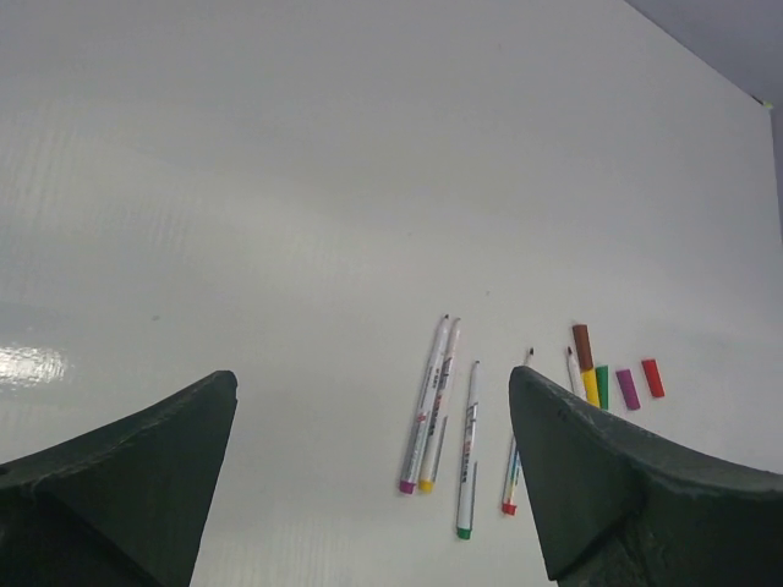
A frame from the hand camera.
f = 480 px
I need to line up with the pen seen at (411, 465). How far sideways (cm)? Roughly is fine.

2cm to the right to line up with the pen seen at (411, 465).

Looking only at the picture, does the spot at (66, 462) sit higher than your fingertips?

No.

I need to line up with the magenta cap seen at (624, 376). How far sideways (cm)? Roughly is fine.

23cm to the right to line up with the magenta cap seen at (624, 376).

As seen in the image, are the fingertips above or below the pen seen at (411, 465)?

The fingertips appear above the pen seen at (411, 465) in the image.

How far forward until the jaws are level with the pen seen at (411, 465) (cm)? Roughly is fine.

Something like 6cm.

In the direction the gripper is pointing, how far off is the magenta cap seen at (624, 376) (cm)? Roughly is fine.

The magenta cap seen at (624, 376): 17cm.

